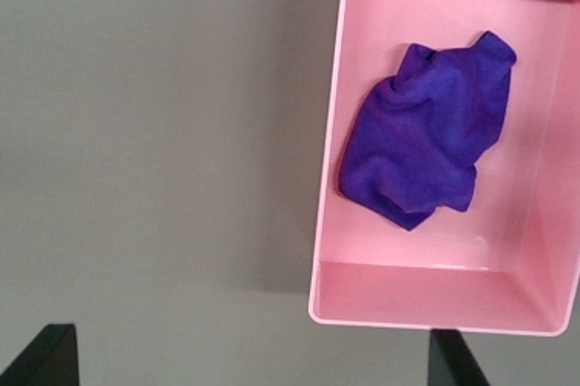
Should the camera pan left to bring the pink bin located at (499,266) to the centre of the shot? no
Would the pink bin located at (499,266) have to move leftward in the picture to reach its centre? yes
